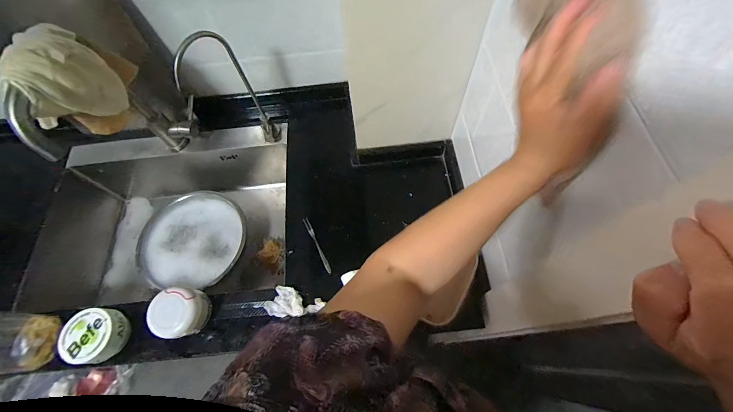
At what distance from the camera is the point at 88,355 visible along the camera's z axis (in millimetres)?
519

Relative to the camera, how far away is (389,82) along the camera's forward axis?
570 millimetres

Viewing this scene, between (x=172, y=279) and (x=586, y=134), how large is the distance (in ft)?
2.80

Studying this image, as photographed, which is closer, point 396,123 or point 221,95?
point 396,123

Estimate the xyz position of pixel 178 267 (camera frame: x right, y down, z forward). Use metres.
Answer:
(-0.465, 0.151, 0.773)

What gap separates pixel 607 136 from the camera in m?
0.26

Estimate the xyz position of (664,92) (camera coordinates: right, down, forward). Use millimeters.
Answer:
(198, -76, 208)

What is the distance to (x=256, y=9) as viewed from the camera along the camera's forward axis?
0.65 m

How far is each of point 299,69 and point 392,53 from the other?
29.9 cm

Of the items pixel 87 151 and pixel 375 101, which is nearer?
pixel 375 101

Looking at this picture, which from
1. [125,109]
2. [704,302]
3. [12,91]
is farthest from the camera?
[125,109]

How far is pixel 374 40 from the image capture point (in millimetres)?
505

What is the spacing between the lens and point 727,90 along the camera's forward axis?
17.2 centimetres

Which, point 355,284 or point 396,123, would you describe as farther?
point 396,123

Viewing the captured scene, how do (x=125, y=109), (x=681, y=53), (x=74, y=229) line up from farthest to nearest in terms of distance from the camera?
(x=74, y=229) → (x=125, y=109) → (x=681, y=53)

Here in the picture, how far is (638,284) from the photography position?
176mm

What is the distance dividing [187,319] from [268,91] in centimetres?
50.9

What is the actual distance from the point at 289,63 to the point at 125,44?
30.9cm

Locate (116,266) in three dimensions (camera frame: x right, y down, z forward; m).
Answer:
(-0.651, 0.158, 0.813)

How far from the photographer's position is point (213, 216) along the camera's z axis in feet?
2.63

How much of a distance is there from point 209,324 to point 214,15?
0.64 metres

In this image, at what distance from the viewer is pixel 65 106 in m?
0.48

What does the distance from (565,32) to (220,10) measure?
2.108ft
